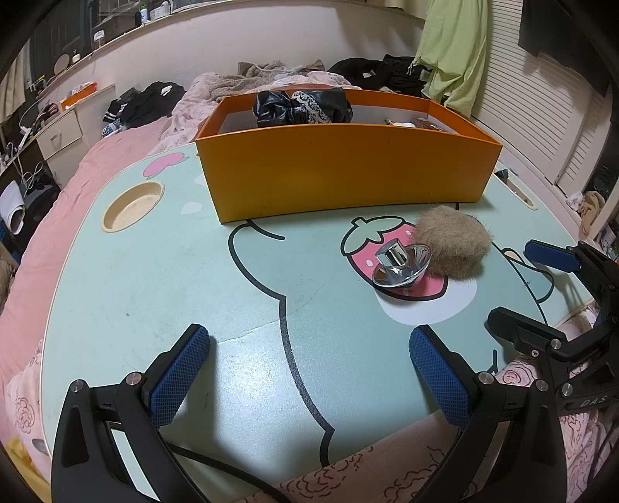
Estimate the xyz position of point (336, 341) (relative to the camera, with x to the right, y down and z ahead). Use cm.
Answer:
(1.4, 4.1, 11.5)

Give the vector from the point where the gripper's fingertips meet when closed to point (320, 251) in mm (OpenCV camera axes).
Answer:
(8, -40, 21)

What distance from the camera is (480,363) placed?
0.331 feet

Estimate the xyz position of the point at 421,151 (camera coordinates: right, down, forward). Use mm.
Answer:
(79, -76, 141)

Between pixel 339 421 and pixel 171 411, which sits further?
pixel 339 421

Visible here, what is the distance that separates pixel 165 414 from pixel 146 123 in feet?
4.247

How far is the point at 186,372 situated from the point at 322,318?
73mm

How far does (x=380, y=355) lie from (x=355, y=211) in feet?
0.357

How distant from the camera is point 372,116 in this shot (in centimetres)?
22.4

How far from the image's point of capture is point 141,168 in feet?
0.780

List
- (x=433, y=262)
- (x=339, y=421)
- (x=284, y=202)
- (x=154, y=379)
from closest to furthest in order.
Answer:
(x=154, y=379) < (x=339, y=421) < (x=433, y=262) < (x=284, y=202)

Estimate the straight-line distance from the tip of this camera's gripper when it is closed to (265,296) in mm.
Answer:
28

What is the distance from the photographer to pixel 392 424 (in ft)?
0.285

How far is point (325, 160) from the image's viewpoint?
14.2cm

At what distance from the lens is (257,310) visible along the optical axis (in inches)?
4.95

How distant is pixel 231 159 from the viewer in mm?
130

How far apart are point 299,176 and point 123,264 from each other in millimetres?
148

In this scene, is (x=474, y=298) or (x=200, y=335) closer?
(x=200, y=335)

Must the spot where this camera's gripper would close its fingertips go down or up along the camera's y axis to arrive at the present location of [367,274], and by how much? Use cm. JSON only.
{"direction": "up", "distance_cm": 2.6}

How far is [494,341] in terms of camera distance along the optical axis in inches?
4.25

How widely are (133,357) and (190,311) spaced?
48mm

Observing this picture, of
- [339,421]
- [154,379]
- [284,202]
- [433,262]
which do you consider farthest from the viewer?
[284,202]

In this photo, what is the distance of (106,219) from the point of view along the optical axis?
181 mm

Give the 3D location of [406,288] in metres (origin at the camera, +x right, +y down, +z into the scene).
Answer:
(0.058, 0.016, 0.133)

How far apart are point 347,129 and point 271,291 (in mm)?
105

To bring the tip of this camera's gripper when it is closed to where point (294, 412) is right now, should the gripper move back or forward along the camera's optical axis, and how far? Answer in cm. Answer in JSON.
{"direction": "back", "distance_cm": 3.8}

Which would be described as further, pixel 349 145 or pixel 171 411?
pixel 349 145
